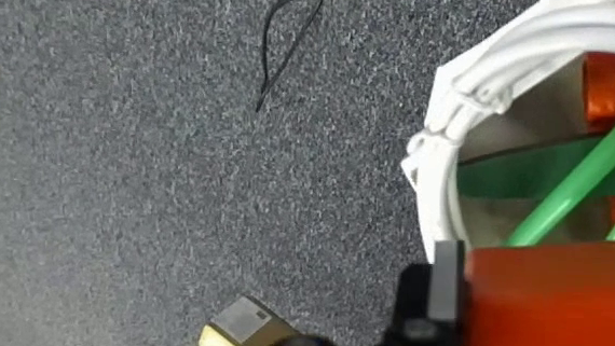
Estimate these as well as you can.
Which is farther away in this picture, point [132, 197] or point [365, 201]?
point [132, 197]
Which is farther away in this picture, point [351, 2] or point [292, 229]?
point [292, 229]
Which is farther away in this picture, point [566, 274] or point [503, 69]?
point [503, 69]
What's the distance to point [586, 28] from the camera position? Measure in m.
roughly 0.17 m
